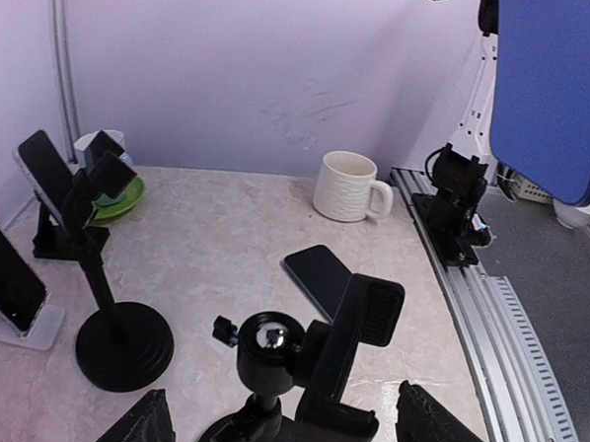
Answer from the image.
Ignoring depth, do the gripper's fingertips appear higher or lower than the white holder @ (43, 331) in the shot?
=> Lower.
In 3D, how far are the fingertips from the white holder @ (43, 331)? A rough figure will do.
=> 375 mm.
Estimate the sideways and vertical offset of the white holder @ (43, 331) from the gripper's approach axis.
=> Left: 279 mm / down: 163 mm.
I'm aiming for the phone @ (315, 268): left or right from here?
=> Right.
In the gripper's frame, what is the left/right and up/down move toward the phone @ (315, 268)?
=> Right: 47 mm / down: 156 mm.
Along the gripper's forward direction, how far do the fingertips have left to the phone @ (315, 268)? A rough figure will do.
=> 331 mm.
